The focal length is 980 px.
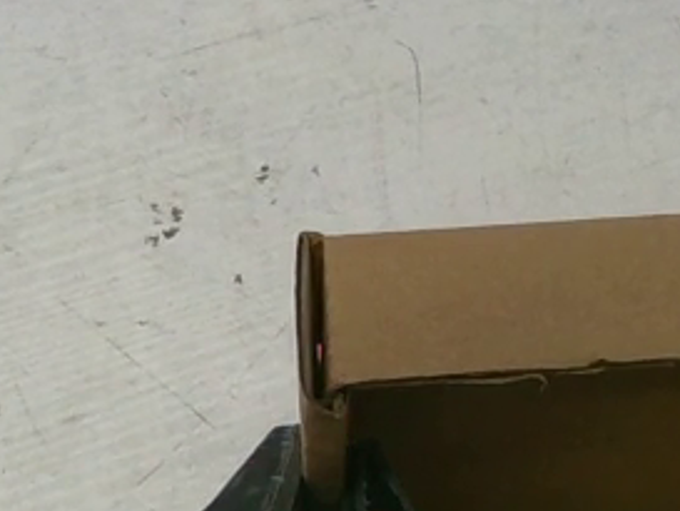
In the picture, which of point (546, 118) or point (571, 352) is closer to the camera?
point (571, 352)

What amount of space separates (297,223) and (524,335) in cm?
11.9

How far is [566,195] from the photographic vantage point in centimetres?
22.5

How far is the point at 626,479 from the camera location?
16.1 centimetres

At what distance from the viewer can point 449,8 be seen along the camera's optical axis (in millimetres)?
256

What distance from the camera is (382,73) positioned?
246mm

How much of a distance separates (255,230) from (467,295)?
11.5 cm

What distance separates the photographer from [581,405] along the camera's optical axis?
0.141m

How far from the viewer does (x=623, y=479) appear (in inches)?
6.35

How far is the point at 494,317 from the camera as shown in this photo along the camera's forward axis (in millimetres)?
113

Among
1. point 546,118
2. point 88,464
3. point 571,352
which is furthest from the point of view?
point 546,118

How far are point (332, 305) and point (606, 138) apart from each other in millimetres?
137

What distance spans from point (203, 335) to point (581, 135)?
10.0 centimetres

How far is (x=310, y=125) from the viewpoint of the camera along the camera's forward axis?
239mm

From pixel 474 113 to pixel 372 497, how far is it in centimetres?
14.4

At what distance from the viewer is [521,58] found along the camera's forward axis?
24.6 cm

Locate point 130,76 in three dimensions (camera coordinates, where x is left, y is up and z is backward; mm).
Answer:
(52, 44, -251)

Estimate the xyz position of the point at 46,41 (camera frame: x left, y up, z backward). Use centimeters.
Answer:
(7.5, 5.5, -25.9)

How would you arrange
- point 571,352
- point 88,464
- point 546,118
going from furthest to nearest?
point 546,118
point 88,464
point 571,352

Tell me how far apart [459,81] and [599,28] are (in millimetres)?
39

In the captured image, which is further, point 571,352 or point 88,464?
point 88,464

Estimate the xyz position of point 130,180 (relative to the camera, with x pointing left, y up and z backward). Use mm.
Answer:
(49, 17, -235)
